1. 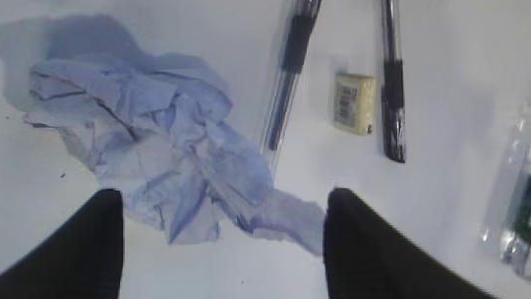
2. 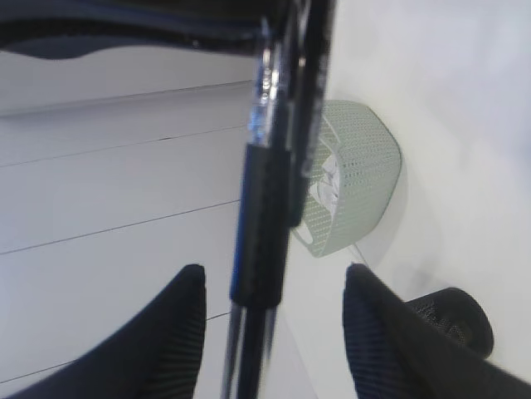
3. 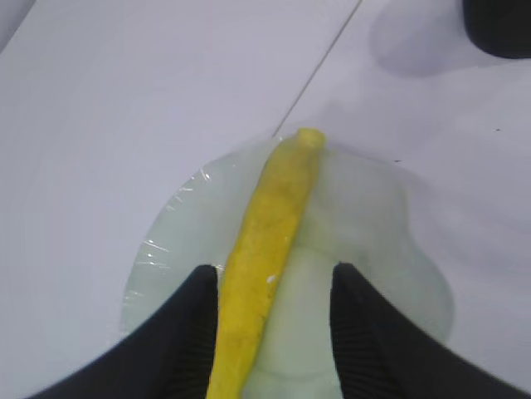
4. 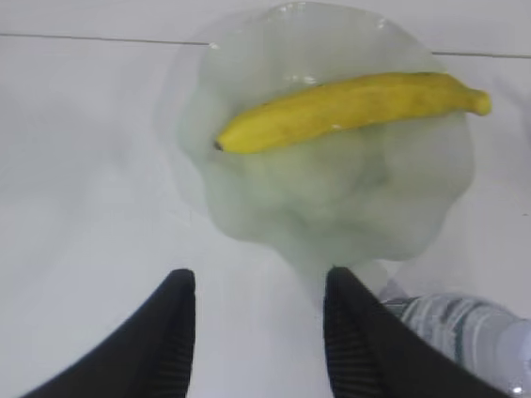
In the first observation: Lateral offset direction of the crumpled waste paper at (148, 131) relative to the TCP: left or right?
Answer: left
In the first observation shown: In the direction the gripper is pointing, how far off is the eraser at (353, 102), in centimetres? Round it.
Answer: 15
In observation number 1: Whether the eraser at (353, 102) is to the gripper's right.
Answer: yes
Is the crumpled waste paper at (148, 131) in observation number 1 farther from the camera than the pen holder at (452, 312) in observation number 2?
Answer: no
